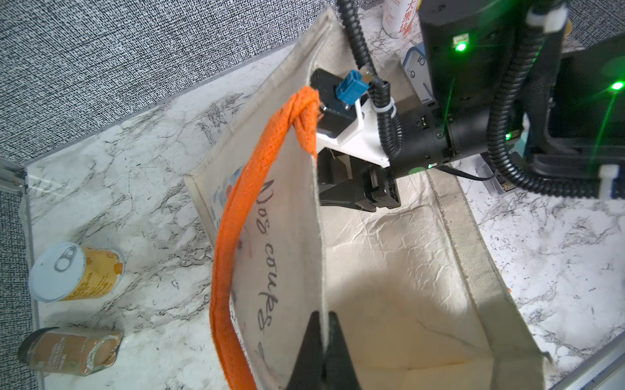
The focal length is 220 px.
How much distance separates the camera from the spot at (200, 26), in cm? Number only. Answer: 41.5
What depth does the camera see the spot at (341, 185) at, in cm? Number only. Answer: 20.0
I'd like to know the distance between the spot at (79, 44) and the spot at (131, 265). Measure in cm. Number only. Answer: 35.0
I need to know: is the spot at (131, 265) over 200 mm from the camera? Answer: yes
